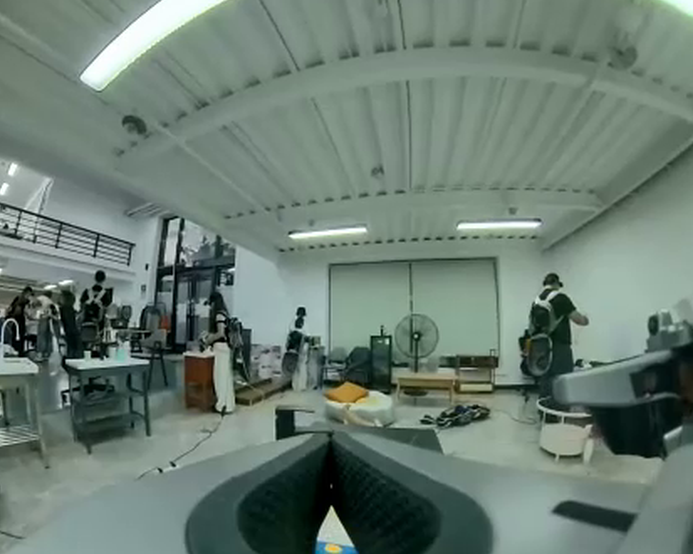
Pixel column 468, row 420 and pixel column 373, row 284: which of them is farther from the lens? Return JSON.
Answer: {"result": "pixel column 373, row 284"}
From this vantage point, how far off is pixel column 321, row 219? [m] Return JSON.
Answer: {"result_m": 3.69}
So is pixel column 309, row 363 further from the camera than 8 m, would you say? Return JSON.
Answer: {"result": false}
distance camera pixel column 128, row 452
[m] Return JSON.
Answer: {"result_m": 1.40}
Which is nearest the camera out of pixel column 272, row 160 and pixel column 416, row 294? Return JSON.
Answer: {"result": "pixel column 272, row 160"}
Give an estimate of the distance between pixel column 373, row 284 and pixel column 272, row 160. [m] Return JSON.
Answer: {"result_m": 3.37}
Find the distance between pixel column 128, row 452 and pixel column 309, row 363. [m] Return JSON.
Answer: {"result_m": 3.39}
